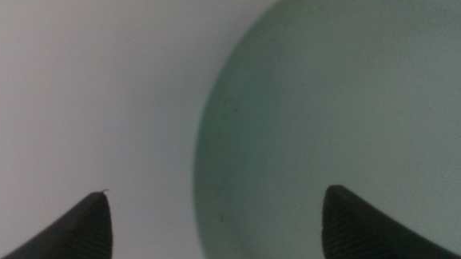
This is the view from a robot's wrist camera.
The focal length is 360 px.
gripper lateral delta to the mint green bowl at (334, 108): right by 2.3 inches
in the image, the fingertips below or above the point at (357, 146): below
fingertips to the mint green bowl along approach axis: 2.6 inches
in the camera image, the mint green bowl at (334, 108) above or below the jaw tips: above
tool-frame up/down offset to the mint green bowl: up by 0.6 inches
